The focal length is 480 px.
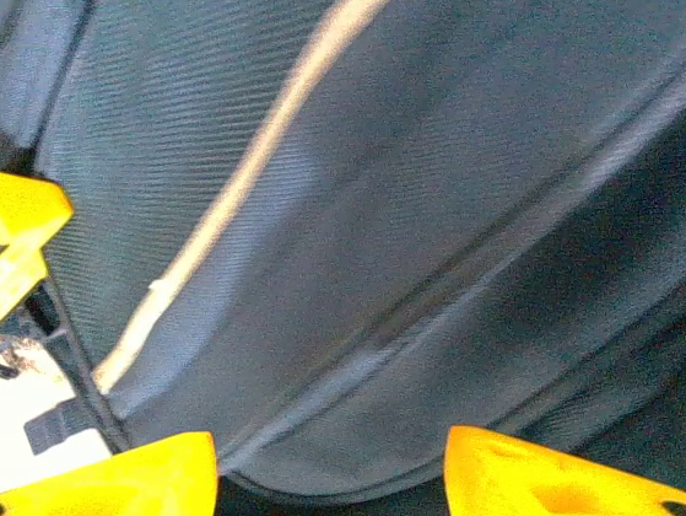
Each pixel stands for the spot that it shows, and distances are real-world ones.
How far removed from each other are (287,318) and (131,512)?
9.1 centimetres

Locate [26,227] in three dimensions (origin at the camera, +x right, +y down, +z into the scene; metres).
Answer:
(-0.121, -0.011, 0.177)

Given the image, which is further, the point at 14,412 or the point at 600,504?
the point at 14,412

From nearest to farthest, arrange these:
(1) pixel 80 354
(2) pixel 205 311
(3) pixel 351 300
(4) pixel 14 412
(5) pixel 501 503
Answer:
(5) pixel 501 503
(3) pixel 351 300
(2) pixel 205 311
(1) pixel 80 354
(4) pixel 14 412

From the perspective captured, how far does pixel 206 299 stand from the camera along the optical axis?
0.527ft

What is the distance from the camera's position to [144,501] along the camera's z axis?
0.064 metres

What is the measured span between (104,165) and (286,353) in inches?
3.93

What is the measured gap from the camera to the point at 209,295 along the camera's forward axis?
16.0 centimetres

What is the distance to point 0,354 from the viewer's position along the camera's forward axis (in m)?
0.330

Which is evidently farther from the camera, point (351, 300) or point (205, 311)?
point (205, 311)

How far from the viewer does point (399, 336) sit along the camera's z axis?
0.450 feet

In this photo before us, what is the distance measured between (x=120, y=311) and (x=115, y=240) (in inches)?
1.10

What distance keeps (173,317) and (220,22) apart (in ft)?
0.322

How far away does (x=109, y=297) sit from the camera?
0.611 feet

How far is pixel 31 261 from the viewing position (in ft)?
0.636

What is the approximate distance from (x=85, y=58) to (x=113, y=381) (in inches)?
4.89

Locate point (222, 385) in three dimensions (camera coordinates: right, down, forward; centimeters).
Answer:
(-4.3, 4.5, 16.7)

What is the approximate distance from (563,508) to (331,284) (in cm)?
8.4

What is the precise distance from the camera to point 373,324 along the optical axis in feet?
0.457

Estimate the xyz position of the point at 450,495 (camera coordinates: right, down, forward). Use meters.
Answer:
(0.021, 0.046, 0.091)

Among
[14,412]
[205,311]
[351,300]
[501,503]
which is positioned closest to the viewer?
[501,503]

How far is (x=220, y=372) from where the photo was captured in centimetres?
16.6
